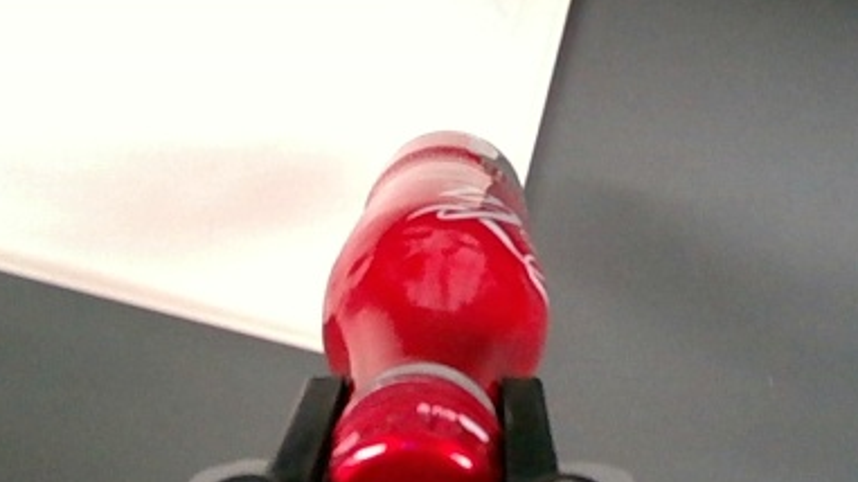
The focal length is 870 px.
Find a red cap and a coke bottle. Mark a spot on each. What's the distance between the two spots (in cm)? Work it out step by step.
Red cap: pixel (415, 474), depth ≈ 12.0 cm
Coke bottle: pixel (435, 316), depth ≈ 16.4 cm
Difference in the image plane ≈ 1.2 cm
Depth difference = 16.4 - 12.0 = 4.4 cm
Distance = sqrt(difference in the image plane^2 + depth difference^2) = sqrt(1.2^2 + 4.4^2) = 4.6 cm
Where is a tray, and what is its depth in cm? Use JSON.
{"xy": [133, 19], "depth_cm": 44.2}
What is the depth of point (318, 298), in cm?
45.5
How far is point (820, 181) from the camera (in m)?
0.443
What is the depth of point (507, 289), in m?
0.176
